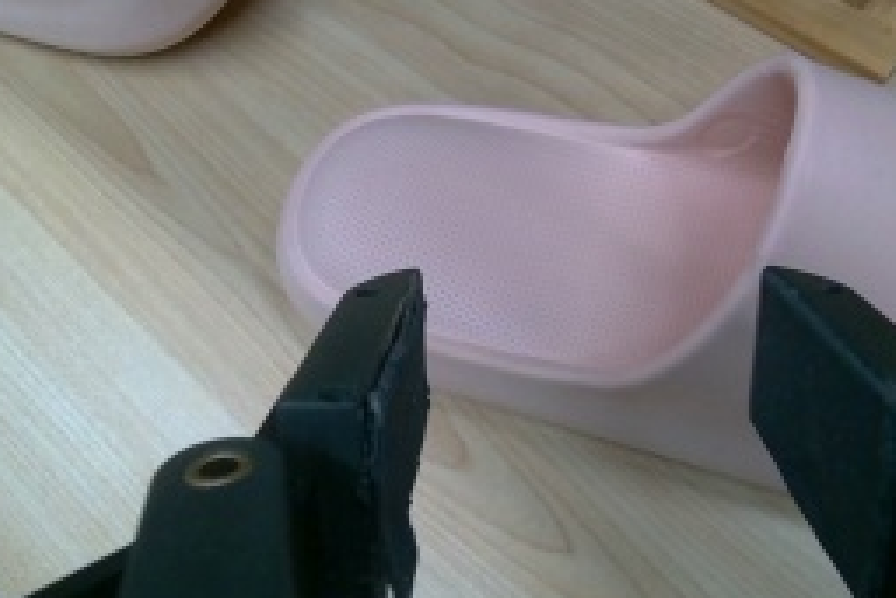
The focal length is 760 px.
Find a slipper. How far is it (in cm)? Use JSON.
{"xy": [593, 236], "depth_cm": 22.1}
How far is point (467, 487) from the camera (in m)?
0.223
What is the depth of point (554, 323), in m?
0.211
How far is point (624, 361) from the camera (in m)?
0.205
